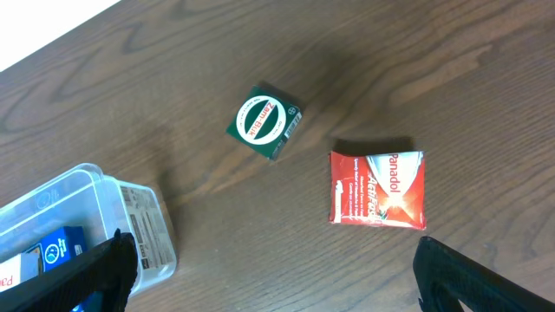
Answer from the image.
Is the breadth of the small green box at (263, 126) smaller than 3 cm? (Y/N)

N

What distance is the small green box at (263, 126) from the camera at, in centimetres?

approx. 30.5 cm

